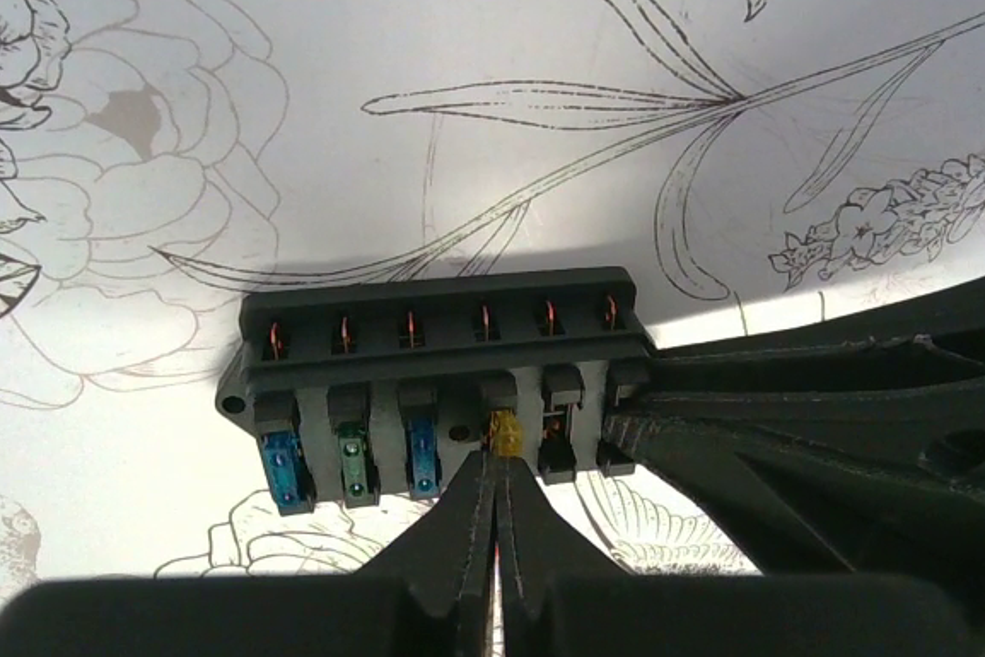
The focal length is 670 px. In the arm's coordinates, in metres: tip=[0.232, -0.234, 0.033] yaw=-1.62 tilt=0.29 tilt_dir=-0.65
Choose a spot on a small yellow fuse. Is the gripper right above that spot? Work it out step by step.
Small yellow fuse: pixel (507, 430)
Spot straight below the gripper: (470, 441)
Gap right in the image ≈ 0.008 m
Gap up in the image ≈ 0.007 m
Image right, in the arm's axes = (cos(yaw), sin(yaw)) = (cos(-1.62), sin(-1.62)) = (-0.049, -0.999)
Image up, in the arm's axes = (-sin(yaw), cos(yaw)) = (0.999, -0.049)
Move = gap right × image right + gap up × image up = 0.008 × (-0.049, -0.999) + 0.007 × (0.999, -0.049) = (0.007, -0.008) m
Target = tip + move = (0.232, -0.234) + (0.007, -0.008) = (0.239, -0.242) m
Length of the move = √(0.007² + (-0.008)²) = 0.011 m
Lined up (within 0.02 m)? 0.011 < 0.02, so yes
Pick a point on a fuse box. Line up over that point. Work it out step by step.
Fuse box: pixel (444, 342)
Spot straight below the gripper: (470, 441)
Gap right in the image ≈ -0.003 m
Gap up in the image ≈ 0.022 m
Image right, in the arm's axes = (cos(yaw), sin(yaw)) = (cos(-1.62), sin(-1.62)) = (-0.049, -0.999)
Image up, in the arm's axes = (-sin(yaw), cos(yaw)) = (0.999, -0.049)
Move = gap right × image right + gap up × image up = -0.003 × (-0.049, -0.999) + 0.022 × (0.999, -0.049) = (0.022, 0.002) m
Target = tip + move = (0.232, -0.234) + (0.022, 0.002) = (0.254, -0.232) m
Length of the move = √(0.022² + 0.002²) = 0.022 m
Lined up before moving (within 0.02 m)? 0.022 ≥ 0.02, so no
